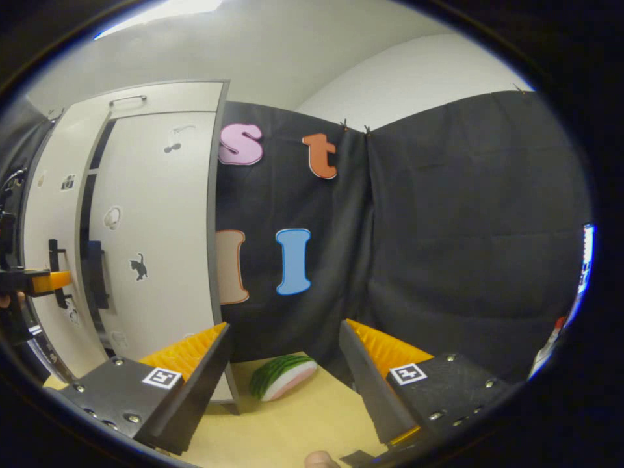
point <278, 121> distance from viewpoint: 0.878 meters
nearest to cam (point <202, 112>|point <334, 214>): point <202, 112>
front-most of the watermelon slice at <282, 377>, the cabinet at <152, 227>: the cabinet
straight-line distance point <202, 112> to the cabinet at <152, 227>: 0.331 meters
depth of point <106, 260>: 0.250 meters
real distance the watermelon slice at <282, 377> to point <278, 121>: 1.220 meters
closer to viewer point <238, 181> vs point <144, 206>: point <144, 206>
